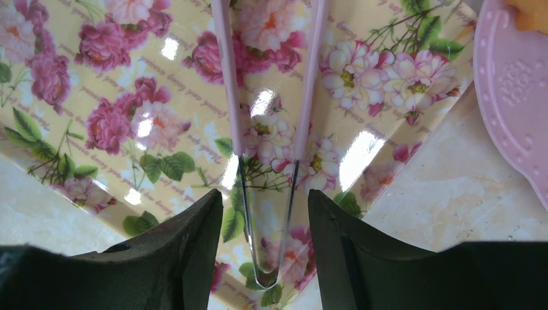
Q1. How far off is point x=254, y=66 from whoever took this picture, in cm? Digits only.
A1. 15.9

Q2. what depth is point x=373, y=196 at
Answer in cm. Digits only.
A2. 15.4

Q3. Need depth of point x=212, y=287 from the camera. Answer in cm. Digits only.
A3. 18.2

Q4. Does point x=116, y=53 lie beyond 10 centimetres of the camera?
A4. Yes

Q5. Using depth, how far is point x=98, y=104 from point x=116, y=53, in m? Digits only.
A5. 0.035

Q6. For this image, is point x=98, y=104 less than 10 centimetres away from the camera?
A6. No

